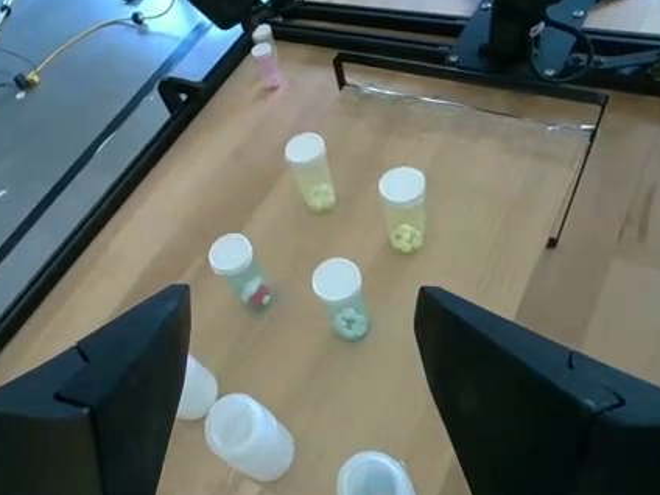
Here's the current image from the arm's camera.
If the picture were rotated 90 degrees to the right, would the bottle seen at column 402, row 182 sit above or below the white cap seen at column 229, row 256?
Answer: below
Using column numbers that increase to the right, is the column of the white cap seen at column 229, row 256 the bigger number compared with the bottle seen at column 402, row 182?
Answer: no
